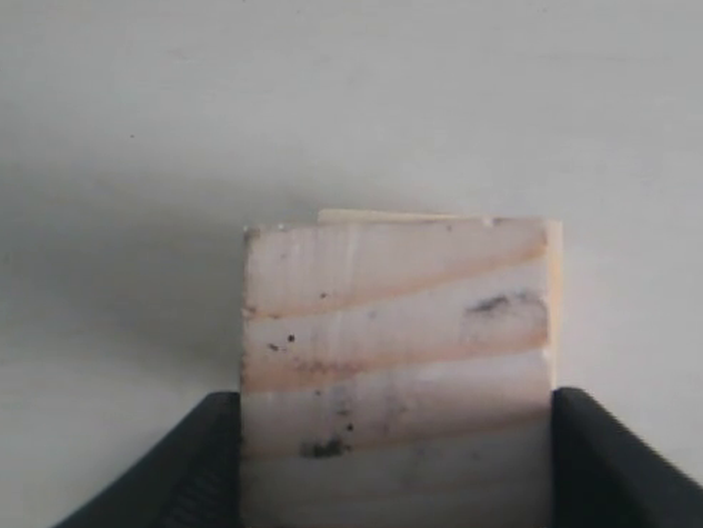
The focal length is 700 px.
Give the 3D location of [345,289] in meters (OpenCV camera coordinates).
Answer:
(-0.001, 0.004, 0.112)

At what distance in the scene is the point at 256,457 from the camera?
0.113m

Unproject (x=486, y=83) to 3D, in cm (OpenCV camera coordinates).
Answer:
(5.7, -7.7, 29.6)

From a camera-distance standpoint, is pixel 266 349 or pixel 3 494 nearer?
pixel 266 349

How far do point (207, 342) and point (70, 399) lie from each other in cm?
6.8

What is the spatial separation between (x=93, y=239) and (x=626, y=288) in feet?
0.762

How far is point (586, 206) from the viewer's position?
0.287m

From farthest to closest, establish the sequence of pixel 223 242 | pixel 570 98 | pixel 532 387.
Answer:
pixel 223 242 → pixel 570 98 → pixel 532 387

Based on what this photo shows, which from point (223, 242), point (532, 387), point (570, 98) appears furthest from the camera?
point (223, 242)

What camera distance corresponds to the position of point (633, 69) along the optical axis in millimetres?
286

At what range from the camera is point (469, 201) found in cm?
29.5

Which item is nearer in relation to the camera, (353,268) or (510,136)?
(353,268)

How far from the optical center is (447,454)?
0.108 m

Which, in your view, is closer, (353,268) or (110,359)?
(353,268)

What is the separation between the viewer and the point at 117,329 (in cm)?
32.1

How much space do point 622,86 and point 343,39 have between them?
0.120 meters

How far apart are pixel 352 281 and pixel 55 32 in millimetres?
280

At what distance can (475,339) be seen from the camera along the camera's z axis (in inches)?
4.26

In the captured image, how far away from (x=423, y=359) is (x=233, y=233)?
0.707ft

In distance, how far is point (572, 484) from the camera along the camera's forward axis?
0.105 metres

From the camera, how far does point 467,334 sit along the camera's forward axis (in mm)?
108

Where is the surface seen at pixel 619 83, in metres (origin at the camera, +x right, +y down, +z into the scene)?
(0.111, -0.075, 0.286)

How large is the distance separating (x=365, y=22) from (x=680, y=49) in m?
0.132
